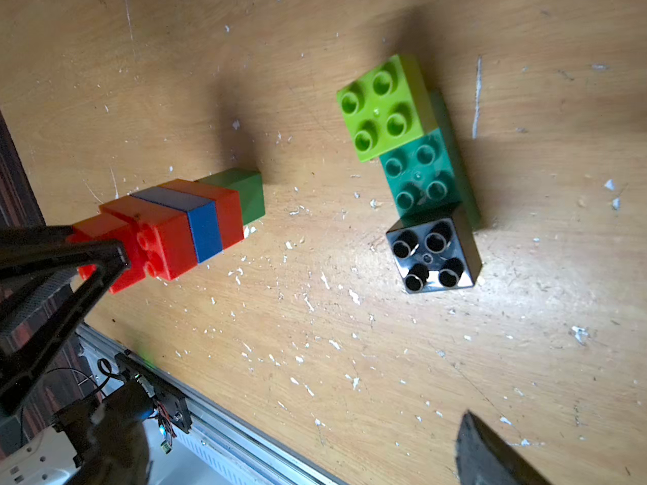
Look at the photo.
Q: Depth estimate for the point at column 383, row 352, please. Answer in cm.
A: approximately 24.2 centimetres
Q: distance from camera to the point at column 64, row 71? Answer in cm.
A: approximately 35.6 centimetres
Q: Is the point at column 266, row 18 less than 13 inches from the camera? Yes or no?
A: yes
